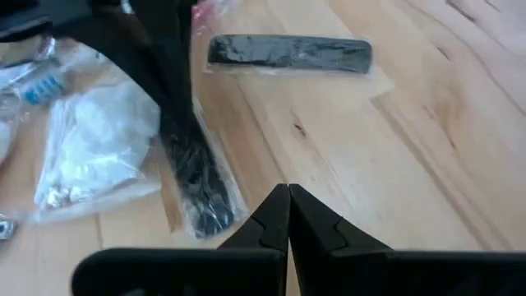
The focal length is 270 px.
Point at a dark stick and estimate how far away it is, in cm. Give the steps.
Pixel: (288, 53)
Endpoints: (208, 47), (372, 56)
Size in pixels = √((372 − 208)² + (56 − 47)²) = 164 px
Actual size ≈ 12.8 cm
Depth = focal length × actual size / size in pixels = 270 × 12.8 / 164 = 21.1 cm
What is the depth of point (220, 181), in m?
0.17
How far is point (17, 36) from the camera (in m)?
0.16
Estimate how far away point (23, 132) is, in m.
0.21
